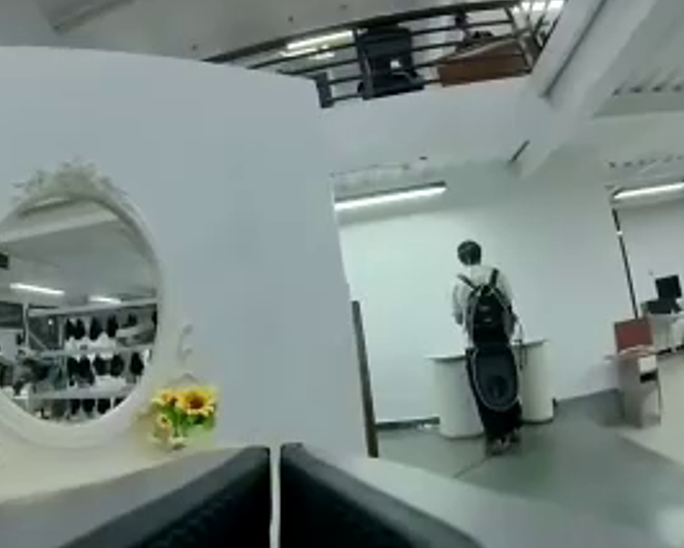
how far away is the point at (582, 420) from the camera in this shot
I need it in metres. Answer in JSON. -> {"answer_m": 3.21}
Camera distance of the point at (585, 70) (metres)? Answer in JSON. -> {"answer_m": 2.22}
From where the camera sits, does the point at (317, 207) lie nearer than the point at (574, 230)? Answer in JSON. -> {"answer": true}
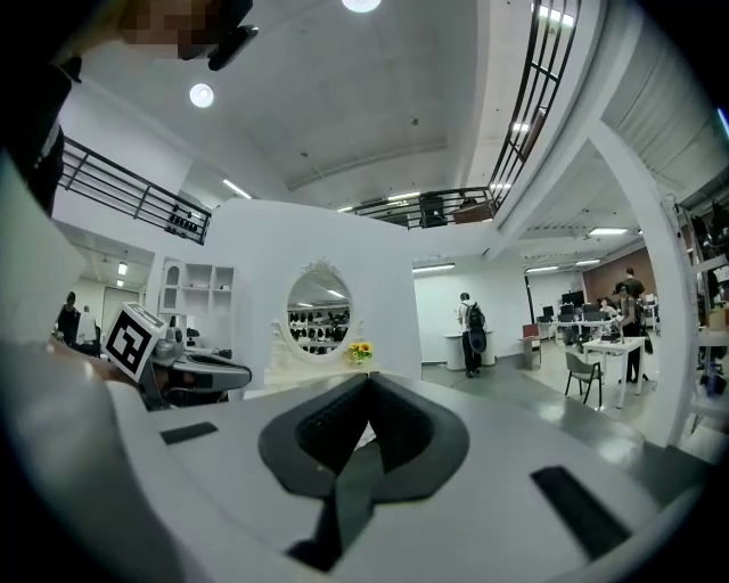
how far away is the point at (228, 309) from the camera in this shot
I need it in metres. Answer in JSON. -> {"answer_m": 1.86}
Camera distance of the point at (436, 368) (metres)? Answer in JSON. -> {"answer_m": 3.50}
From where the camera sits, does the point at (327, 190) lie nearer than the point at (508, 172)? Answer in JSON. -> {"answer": false}
